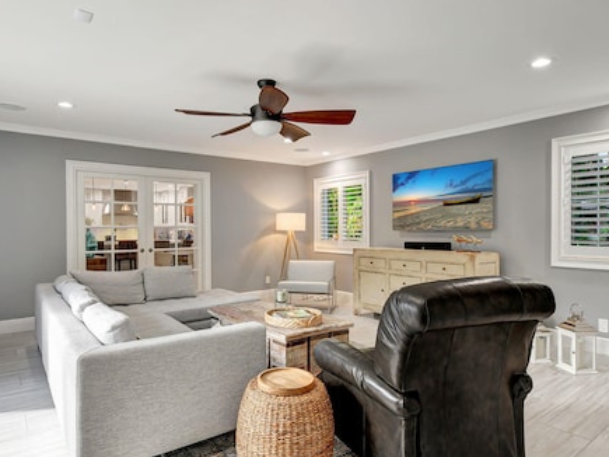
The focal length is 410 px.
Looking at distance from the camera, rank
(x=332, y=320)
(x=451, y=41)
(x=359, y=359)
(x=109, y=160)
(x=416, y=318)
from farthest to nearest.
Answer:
(x=109, y=160)
(x=332, y=320)
(x=451, y=41)
(x=359, y=359)
(x=416, y=318)

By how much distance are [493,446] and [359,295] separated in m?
3.85

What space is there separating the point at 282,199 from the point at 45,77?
4273 mm

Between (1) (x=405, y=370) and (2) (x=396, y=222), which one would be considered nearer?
(1) (x=405, y=370)

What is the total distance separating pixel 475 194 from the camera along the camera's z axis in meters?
4.89

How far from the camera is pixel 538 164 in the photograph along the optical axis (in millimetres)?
4405

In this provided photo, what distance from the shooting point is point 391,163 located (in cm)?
588

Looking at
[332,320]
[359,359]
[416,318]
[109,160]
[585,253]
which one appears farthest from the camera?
[109,160]

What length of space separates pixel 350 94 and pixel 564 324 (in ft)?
9.19

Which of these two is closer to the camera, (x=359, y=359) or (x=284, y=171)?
(x=359, y=359)

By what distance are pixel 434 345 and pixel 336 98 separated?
8.93 ft

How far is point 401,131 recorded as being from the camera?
5.12 m

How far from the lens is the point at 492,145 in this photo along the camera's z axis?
4.77 metres

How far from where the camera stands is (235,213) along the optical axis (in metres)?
6.45

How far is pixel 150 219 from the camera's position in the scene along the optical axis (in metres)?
5.61

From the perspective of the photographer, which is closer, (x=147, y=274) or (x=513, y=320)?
(x=513, y=320)

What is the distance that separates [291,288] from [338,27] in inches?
158

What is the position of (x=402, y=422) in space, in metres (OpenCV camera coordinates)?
(0.39, 0.77, 1.65)

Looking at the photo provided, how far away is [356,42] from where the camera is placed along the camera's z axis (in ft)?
8.62

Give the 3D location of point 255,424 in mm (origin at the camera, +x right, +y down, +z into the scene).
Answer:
(-220, 864, 1807)

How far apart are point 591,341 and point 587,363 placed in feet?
0.79

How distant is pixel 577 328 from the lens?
3.64 m

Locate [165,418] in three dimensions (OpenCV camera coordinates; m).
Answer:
(-0.69, 0.93, 1.99)
